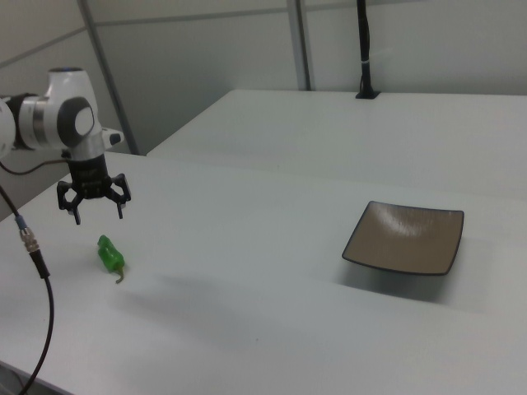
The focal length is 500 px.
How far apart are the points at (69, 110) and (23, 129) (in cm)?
8.8
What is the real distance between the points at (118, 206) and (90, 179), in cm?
10.2
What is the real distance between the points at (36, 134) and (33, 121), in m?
0.024
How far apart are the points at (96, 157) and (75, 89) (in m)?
0.168
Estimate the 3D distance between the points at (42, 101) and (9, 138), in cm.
22.2
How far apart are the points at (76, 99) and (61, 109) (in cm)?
4.8
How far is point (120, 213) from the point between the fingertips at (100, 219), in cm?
5.2
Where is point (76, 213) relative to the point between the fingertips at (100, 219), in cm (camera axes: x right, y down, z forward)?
-4.3, -1.4, -3.2
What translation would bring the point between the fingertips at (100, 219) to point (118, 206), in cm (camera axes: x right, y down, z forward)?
4.7, -2.9, -1.7
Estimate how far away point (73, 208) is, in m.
1.109
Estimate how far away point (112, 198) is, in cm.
111.6
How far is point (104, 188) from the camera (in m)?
1.103
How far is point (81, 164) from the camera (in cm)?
104.0
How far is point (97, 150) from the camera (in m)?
1.039
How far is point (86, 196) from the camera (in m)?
1.103
